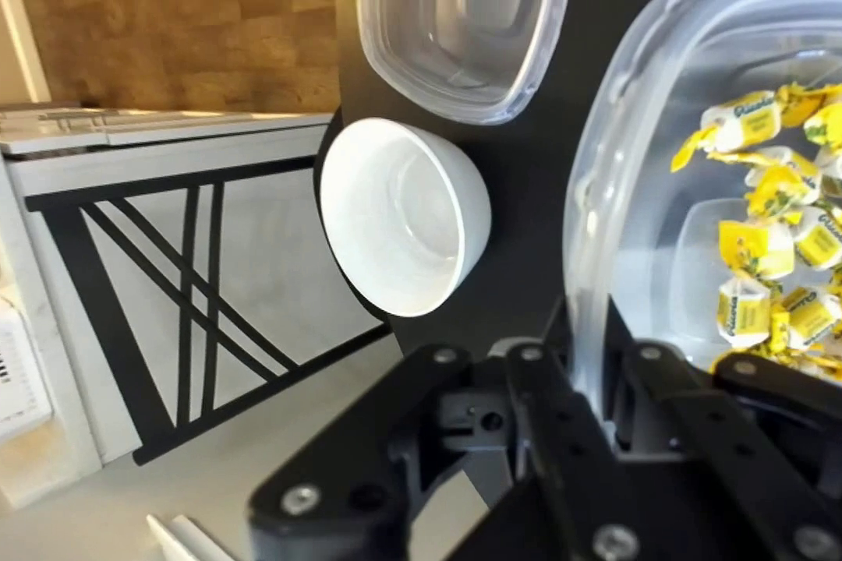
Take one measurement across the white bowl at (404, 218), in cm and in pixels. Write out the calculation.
Actual size ≈ 15.3 cm
Edge pixels: (319, 178), (479, 258)
Apparent size = √((479 - 319)² + (258 - 178)²) = 179 px
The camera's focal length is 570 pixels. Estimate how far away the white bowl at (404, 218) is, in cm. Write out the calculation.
Distance from the camera = focal length × actual size / apparent size = 570 × 15.3 / 179 = 48.7 cm
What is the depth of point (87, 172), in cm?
93.1
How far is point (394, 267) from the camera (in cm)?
51.7
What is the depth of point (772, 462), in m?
0.086
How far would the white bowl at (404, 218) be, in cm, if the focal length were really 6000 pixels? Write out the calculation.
Distance from the camera = focal length × actual size / apparent size = 6000 × 15.3 / 179 = 512.8 cm
